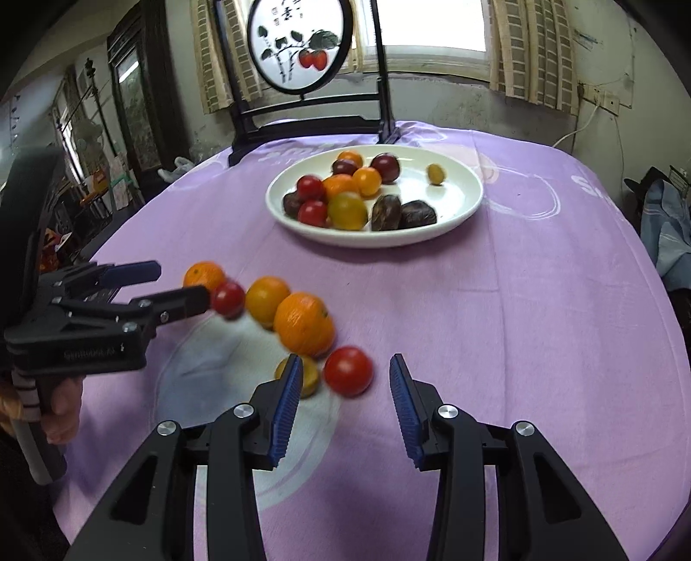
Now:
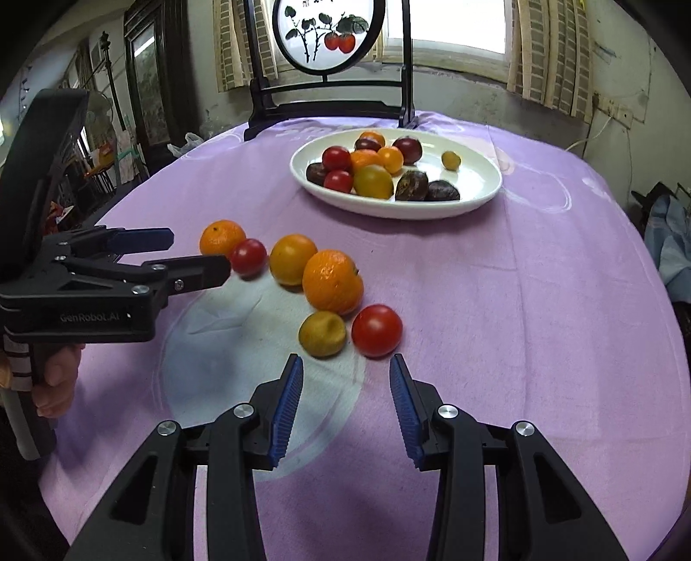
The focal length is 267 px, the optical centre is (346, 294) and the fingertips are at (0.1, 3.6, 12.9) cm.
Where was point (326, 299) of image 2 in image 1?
[296, 345]
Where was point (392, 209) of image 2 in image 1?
[366, 240]
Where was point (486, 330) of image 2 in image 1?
[464, 360]
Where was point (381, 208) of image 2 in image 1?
[355, 239]
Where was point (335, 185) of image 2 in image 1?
[309, 217]
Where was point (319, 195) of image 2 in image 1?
[294, 229]
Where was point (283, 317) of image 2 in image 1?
[262, 357]
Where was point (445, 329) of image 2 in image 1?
[420, 362]
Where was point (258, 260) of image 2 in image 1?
[236, 301]
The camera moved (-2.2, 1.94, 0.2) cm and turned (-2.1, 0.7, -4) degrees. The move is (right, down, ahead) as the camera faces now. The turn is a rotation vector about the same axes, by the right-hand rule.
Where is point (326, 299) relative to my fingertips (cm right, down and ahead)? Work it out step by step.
Same point in image 1: (296, 345)
Lens distortion: small
Without the rotation = (296, 345) rotated by (2.1, -0.7, 4) degrees = (290, 331)
Disparity in x = 290 − 326 = -36 px
Pixels from centre = 290 − 346 = -56 px
Depth = (focal length × move right − pixels from centre × move ahead) ÷ disparity = (267 × (-2.2) − (-56) × 0.2) ÷ (-36) = (-587.4 − (-11.2)) ÷ (-36) = -576.2 ÷ (-36) = 16.0 cm
Right of the camera = (x − centre x) × depth ÷ focal length = (326 − 346) × 16.0 ÷ 267 = -1.2 cm
Down from the camera = (y − centre y) × depth ÷ focal length = (299 − 294) × 16.0 ÷ 267 = 0.3 cm
Offset = (right, down, depth) − fingertips = (-1.2, 0.3, 16.0) − (0.1, 3.6, 12.9) = (-1.3, -3.3, 3.1) cm
Is that point where the fingertips would close? no
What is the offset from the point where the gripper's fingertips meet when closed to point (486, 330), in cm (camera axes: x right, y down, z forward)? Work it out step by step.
Same point in image 1: (464, 360)
Lens distortion: too large to triangulate
Depth by eye ≈ 16.3 cm
Right of the camera ≈ 9.5 cm
Down from the camera ≈ 2.5 cm
Offset = (right, down, depth) − fingertips = (9.5, 2.5, 16.3) − (0.1, 3.6, 12.9) = (9.4, -1.1, 3.4) cm
Is that point where the fingertips would close? no
